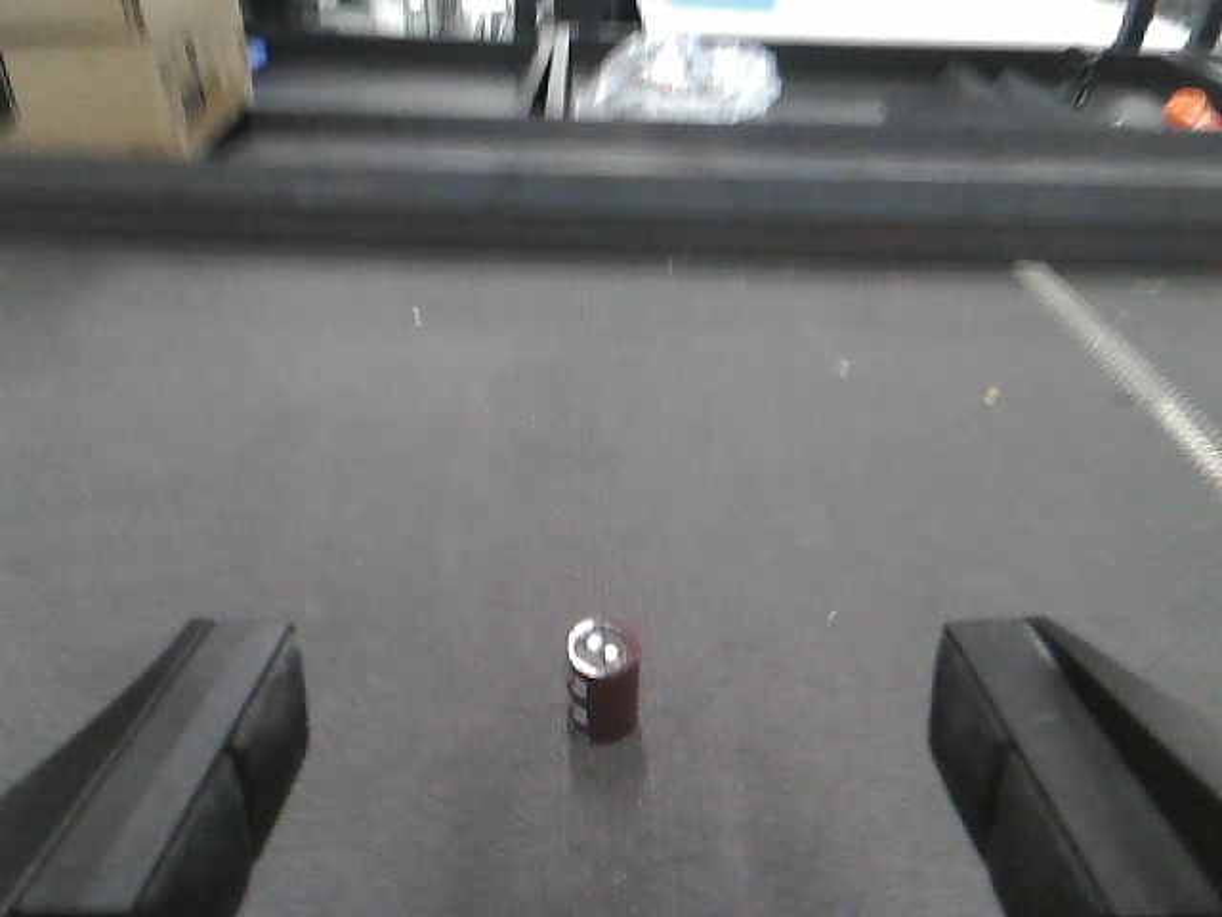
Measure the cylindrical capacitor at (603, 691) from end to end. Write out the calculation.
Actual size ≈ 5.2 cm
Edge pixels: (603, 621), (603, 744)
Size in pixels = 744 - 621 = 123 px
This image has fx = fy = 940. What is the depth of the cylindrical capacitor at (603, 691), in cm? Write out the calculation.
Depth = focal length × actual size / size in pixels = 940 × 5.2 / 123 = 39.7 cm
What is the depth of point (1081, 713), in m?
0.093
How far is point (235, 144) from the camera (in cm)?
102.0
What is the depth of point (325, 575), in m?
0.490
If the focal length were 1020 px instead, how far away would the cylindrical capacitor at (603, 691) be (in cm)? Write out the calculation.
Depth = focal length × actual size / size in pixels = 1020 × 5.2 / 123 = 43.1 cm
